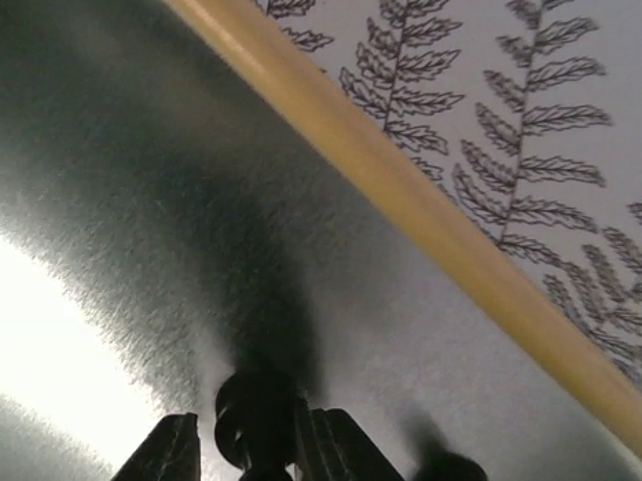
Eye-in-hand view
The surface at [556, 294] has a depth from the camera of 11 cm.
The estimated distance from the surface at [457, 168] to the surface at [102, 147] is 5 cm.
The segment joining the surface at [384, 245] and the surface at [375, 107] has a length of 2 cm.
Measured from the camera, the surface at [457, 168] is 10 cm away.
